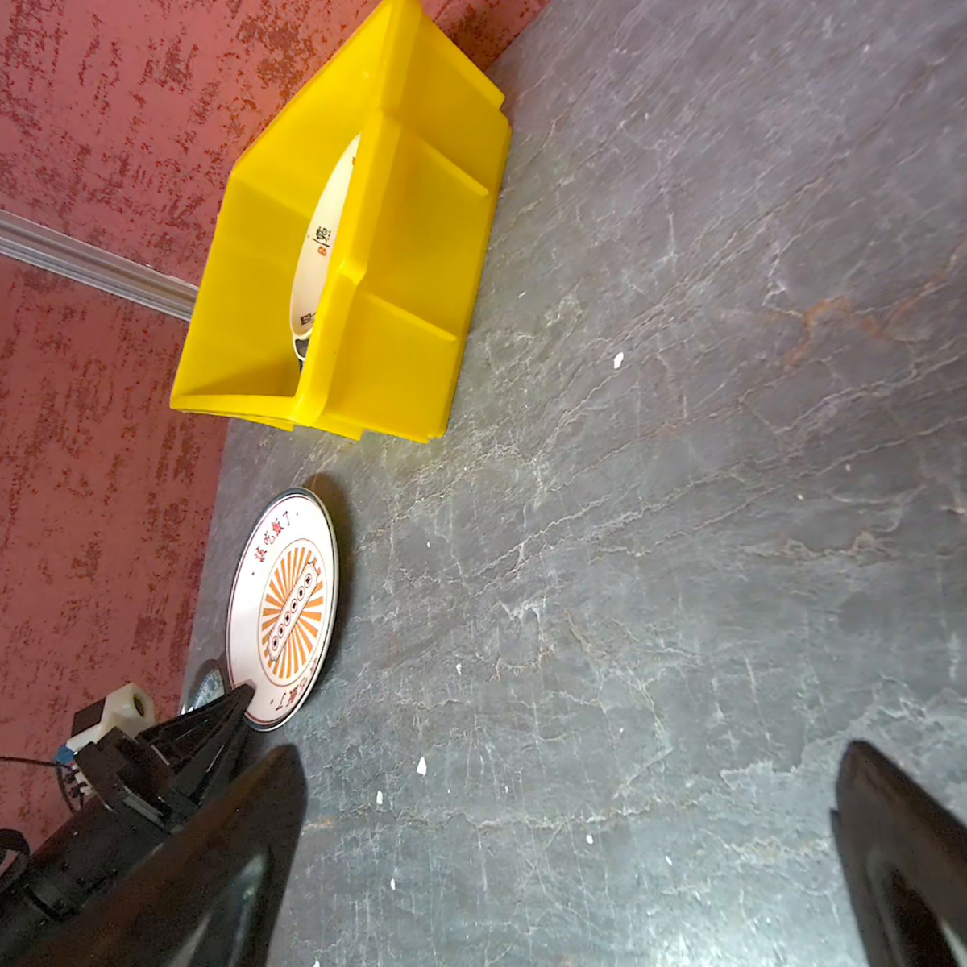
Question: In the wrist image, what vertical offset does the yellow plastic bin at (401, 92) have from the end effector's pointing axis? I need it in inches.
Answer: 5.1 inches up.

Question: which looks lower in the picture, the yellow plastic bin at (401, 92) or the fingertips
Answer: The fingertips.

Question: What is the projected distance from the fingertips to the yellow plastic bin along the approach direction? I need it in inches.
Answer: Approx. 12.1 inches.

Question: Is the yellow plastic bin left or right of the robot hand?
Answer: Left.

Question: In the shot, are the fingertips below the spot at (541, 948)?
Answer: No.

